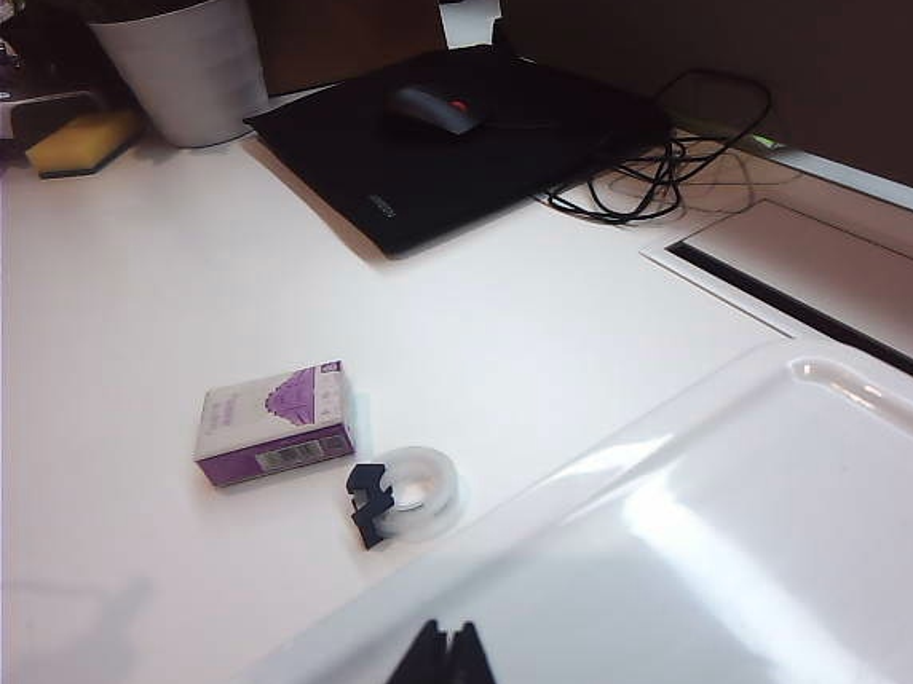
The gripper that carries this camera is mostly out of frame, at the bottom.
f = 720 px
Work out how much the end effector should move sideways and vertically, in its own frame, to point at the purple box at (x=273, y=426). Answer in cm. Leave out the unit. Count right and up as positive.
-11.9, -13.2
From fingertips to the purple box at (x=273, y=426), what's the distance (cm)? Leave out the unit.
29.2
